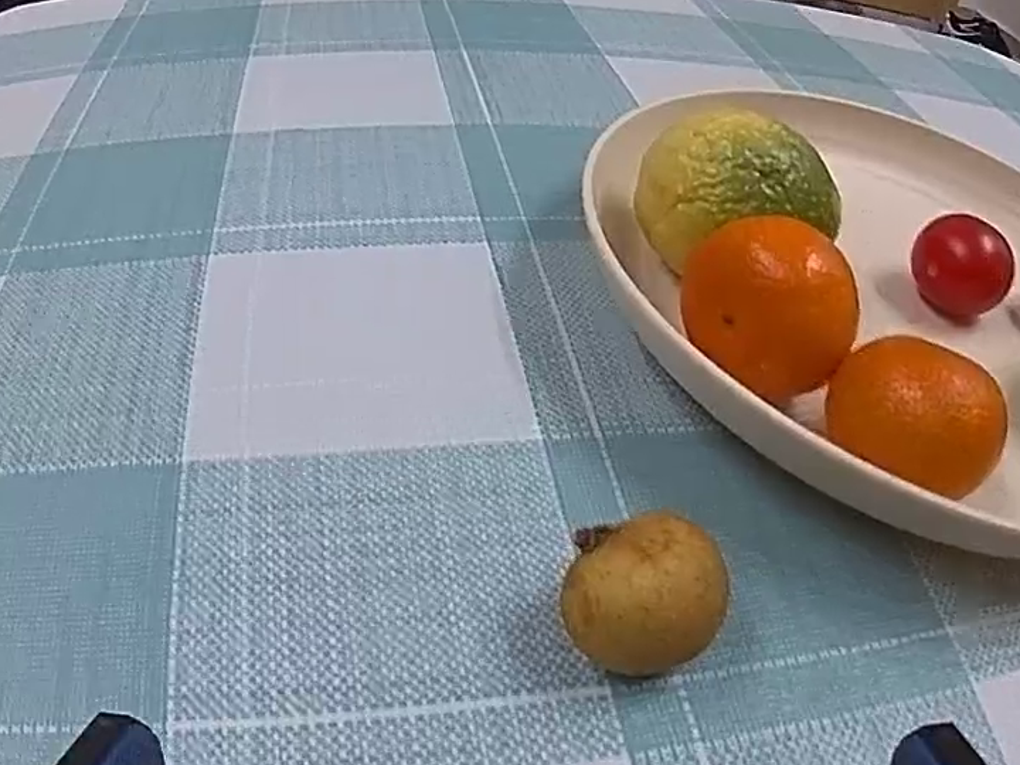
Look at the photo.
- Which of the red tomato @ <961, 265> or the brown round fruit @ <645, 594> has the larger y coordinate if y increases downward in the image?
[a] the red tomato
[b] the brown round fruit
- b
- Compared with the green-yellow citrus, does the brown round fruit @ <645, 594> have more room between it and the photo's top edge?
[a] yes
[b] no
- a
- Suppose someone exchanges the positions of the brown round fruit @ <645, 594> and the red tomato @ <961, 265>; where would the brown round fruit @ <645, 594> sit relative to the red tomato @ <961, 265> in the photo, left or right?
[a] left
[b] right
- b
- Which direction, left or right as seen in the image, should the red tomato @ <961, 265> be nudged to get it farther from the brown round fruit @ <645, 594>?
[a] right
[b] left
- a
